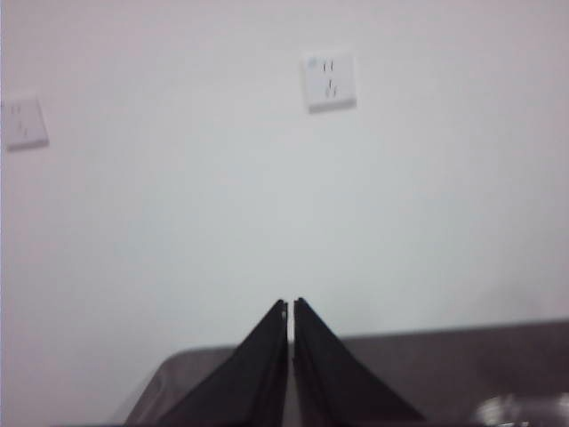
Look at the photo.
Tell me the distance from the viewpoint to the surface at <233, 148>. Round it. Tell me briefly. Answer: Depth: 75cm.
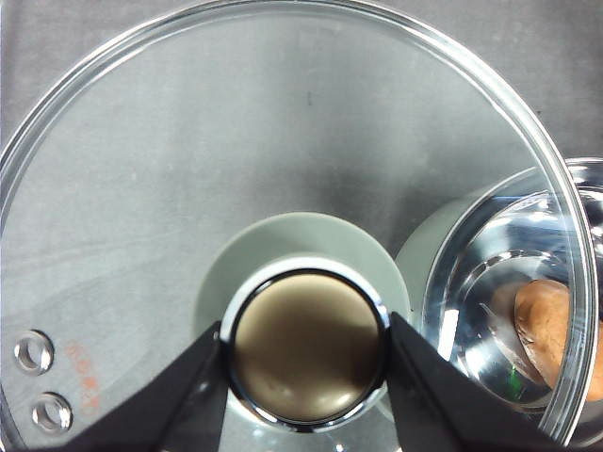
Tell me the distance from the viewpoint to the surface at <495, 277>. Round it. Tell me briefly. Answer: Depth: 38cm.
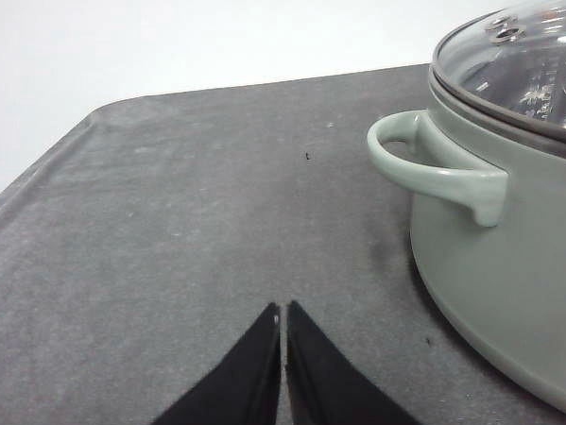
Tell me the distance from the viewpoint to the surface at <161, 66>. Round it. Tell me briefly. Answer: Depth: 71cm.
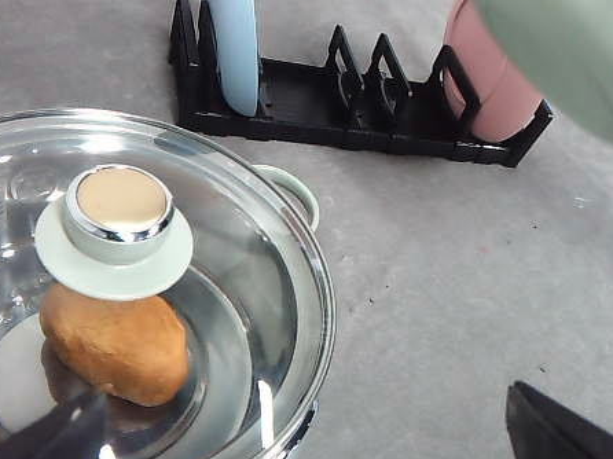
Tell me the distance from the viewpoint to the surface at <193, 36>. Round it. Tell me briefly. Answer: Depth: 60cm.
